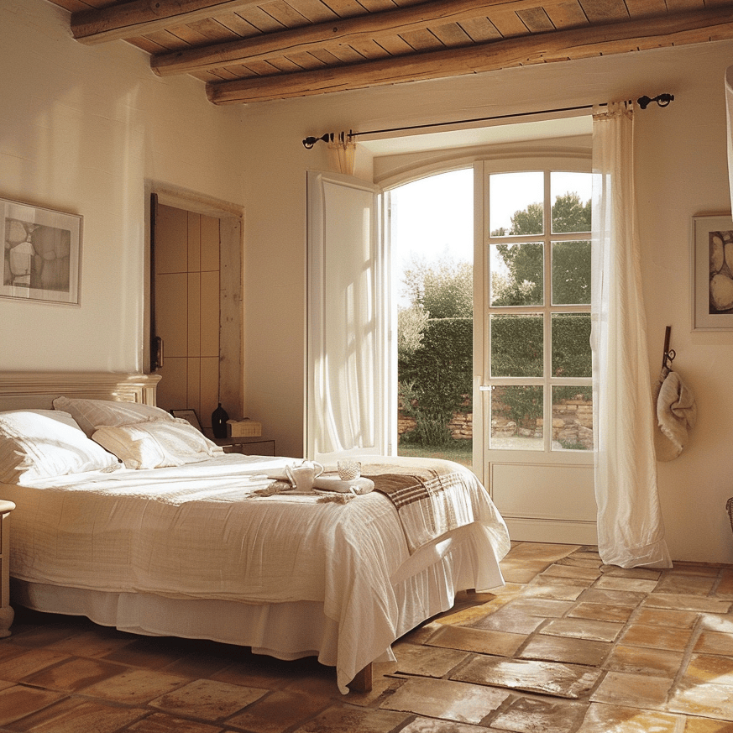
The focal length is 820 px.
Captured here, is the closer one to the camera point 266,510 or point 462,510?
point 266,510

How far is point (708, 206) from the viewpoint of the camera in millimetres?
4698

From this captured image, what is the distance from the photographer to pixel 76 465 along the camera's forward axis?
3.67 metres

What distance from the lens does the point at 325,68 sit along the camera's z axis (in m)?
5.32

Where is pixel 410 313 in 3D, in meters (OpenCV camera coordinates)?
(0.60, -0.72, 11.19)

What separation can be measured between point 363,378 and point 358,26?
2184 millimetres

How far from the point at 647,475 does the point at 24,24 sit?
4.10 meters

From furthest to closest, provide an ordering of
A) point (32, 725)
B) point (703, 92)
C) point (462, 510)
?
point (703, 92), point (462, 510), point (32, 725)

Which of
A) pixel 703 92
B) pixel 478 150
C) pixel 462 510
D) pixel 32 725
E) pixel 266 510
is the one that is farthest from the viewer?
pixel 478 150

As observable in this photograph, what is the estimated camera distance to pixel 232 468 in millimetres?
3888

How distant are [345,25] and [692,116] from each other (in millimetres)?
2058

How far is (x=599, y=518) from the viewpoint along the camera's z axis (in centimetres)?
475

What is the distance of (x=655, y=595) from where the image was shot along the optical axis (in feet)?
13.0

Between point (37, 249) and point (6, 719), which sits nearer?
point (6, 719)

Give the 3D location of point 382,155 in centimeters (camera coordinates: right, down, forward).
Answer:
(12, -151, 589)

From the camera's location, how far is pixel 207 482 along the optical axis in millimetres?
3461

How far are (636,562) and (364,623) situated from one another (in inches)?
97.9

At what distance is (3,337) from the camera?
4.02 meters

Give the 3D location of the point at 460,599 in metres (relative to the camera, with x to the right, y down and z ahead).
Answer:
(0.45, 1.12, 3.90)

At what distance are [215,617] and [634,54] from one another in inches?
155

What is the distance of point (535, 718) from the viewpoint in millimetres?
2466

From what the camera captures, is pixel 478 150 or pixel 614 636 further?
pixel 478 150

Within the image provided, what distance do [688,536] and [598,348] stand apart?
4.01ft
